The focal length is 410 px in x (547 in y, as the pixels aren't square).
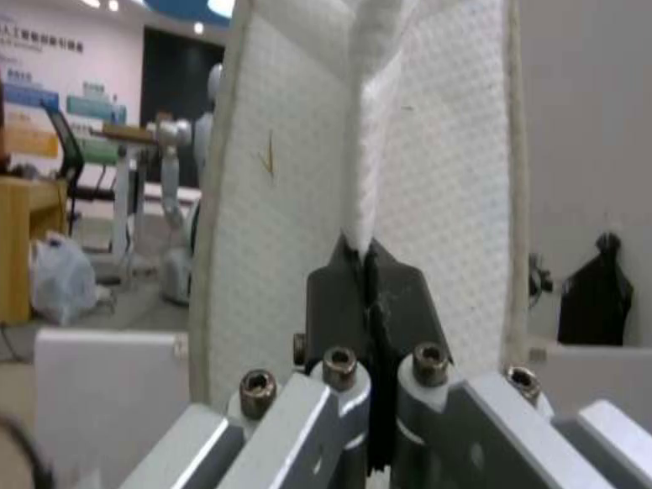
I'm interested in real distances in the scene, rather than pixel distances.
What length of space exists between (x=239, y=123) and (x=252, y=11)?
36 mm

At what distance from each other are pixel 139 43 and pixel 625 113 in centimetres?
538.9

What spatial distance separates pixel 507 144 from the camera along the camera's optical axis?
0.172 meters

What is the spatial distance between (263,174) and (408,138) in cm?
6.0

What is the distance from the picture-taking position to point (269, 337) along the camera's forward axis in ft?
0.500

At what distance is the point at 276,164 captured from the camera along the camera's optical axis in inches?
6.36

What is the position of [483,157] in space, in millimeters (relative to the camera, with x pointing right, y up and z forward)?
(66, 27, 171)

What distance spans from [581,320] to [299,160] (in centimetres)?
168.4

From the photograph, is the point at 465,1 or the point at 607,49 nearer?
the point at 465,1

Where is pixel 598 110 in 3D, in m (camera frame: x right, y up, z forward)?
(1.052, 0.387, 1.584)

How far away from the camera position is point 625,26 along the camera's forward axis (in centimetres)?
151.0

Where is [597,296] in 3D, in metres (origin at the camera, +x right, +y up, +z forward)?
(0.994, -0.143, 1.486)

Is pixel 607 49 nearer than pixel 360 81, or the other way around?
pixel 360 81

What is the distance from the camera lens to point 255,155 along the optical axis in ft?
0.530

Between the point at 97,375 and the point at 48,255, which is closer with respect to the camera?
the point at 97,375

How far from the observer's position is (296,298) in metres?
0.156

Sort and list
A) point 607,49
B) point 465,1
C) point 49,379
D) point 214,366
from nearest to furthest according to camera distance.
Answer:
point 214,366
point 465,1
point 49,379
point 607,49

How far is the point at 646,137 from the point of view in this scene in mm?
1421

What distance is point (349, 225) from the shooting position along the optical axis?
14.0 centimetres

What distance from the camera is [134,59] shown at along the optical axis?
207.06 inches

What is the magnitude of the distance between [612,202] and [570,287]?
10.90 inches

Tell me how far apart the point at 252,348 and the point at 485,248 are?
97 millimetres

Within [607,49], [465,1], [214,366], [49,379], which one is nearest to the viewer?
[214,366]
